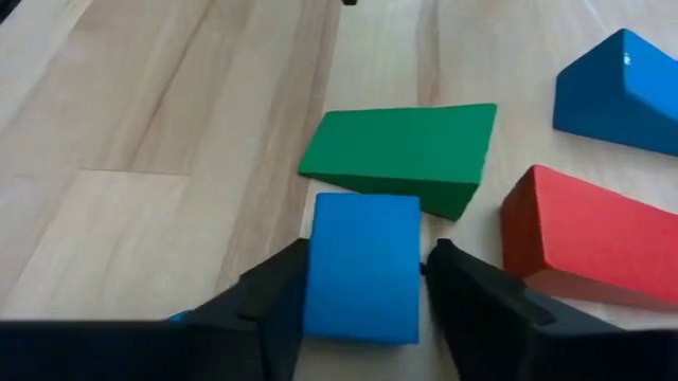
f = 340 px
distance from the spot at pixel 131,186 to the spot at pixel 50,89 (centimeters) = 6.9
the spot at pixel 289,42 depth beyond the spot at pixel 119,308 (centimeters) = 4.3
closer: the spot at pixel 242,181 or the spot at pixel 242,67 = spot at pixel 242,181
